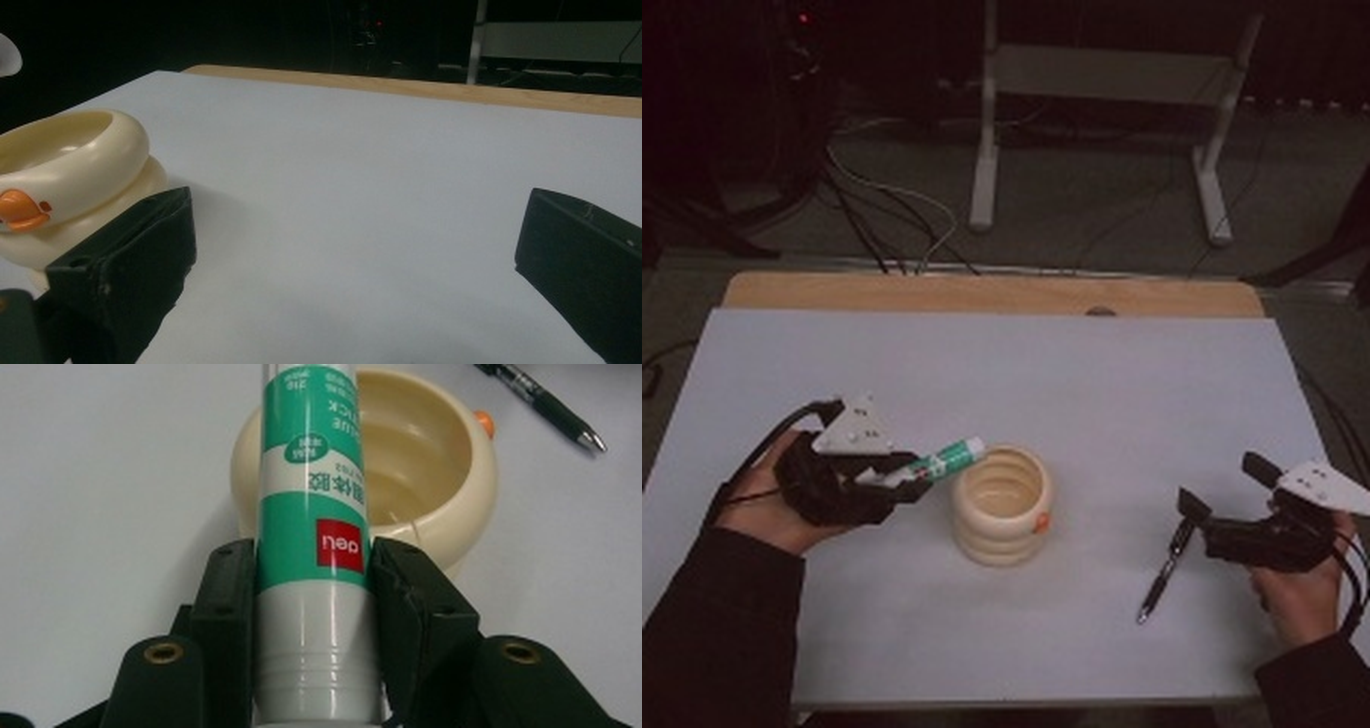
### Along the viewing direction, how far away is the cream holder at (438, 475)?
21.6 cm

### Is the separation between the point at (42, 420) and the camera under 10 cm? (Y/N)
N

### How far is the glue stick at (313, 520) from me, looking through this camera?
9.9 cm

